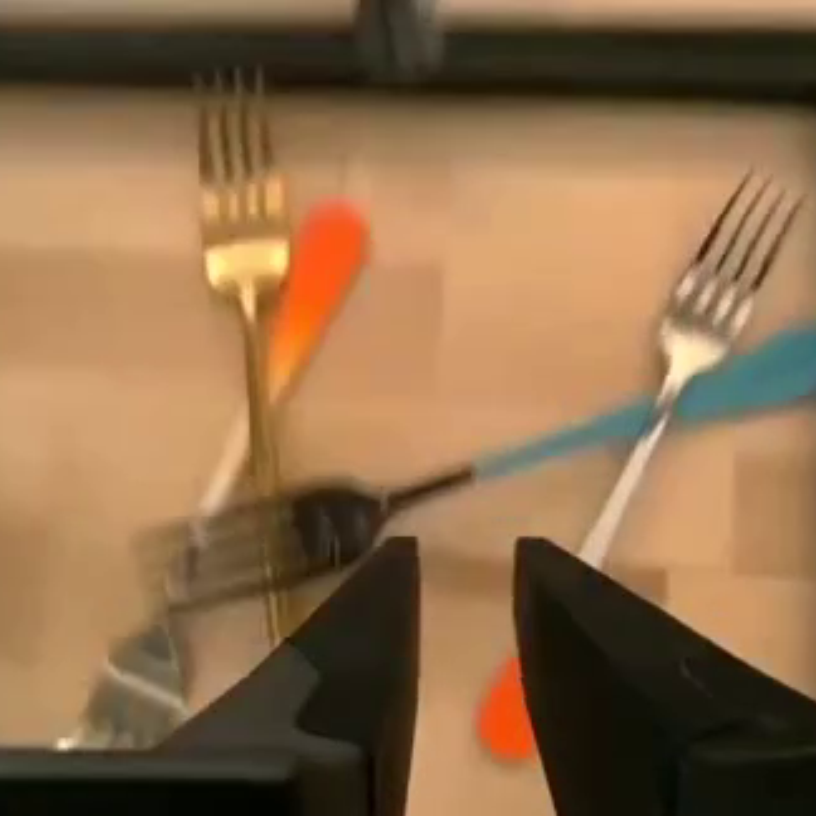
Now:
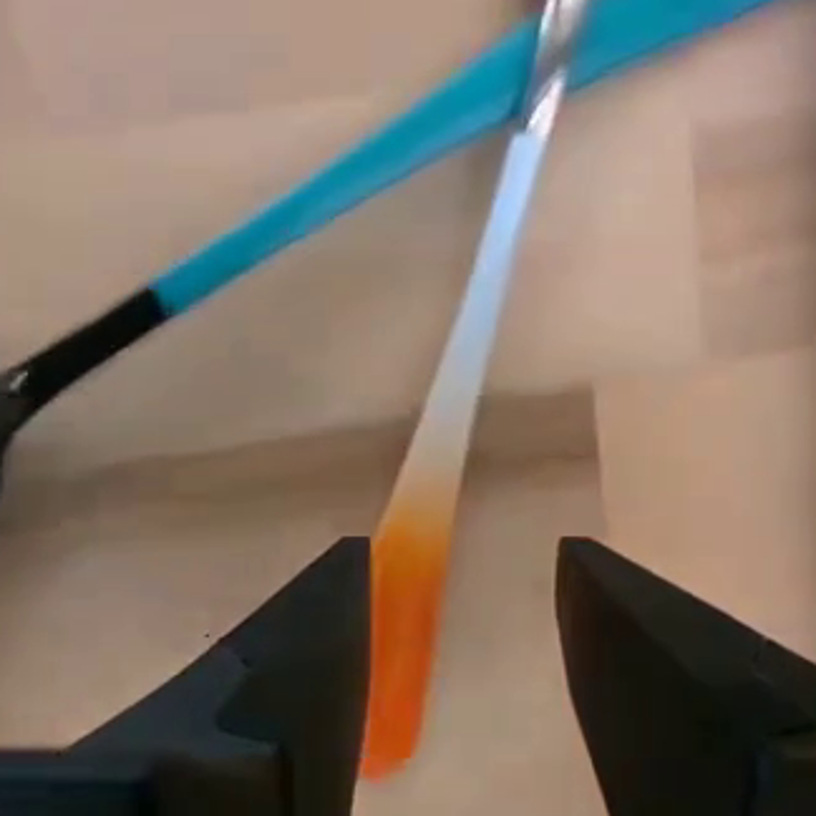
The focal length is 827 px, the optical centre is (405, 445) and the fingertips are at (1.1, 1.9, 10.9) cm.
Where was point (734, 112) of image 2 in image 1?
[758, 452]
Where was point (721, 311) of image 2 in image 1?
[743, 549]
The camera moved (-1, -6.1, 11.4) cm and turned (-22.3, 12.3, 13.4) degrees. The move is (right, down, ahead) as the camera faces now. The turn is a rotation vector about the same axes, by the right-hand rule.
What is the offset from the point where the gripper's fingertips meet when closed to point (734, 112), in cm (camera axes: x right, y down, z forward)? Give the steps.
Same point in image 1: (758, 452)
Lens distortion: small
Without the rotation = (758, 452) rotated by (22.3, -12.3, -13.4) degrees = (538, 60)
Parallax in x = 538 - 734 = -196 px
Pixels from centre = 538 - 405 = 133 px
Depth = (focal length * move right - pixels from centre * move ahead) / parallax = (827 * (-1) - 133 * 11.4) / (-196) = (-827 - 1516.2) / (-196) = -2343.2 / (-196) = 12.0 cm
Right of the camera = (x - centre x) * depth / focal length = (734 - 405) * 12.0 / 827 = 4.8 cm
Down from the camera = (y - centre y) * depth / focal length = (112 - 445) * 12.0 / 827 = -4.8 cm
Offset = (right, down, depth) - fingertips = (4.8, -4.8, 12.0) - (1.1, 1.9, 10.9) = (3.7, -6.7, 1.1) cm
Between the fingers? no
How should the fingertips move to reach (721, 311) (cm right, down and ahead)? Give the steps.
Same point in image 1: (743, 549)
Lens distortion: small
Without the rotation = (743, 549) rotated by (22.3, -12.3, -13.4) degrees = (536, 166)
Parallax in x = 536 - 721 = -185 px
Pixels from centre = 536 - 405 = 131 px
Depth = (focal length * move right - pixels from centre * move ahead) / parallax = (827 * (-1) - 131 * 11.4) / (-185) = (-827 - 1493.4) / (-185) = -2320.4 / (-185) = 12.5 cm
Right of the camera = (x - centre x) * depth / focal length = (721 - 405) * 12.5 / 827 = 4.8 cm
Down from the camera = (y - centre y) * depth / focal length = (311 - 445) * 12.5 / 827 = -2.0 cm
Offset = (right, down, depth) - fingertips = (4.8, -2.0, 12.5) - (1.1, 1.9, 10.9) = (3.7, -3.9, 1.6) cm
Between the fingers? no
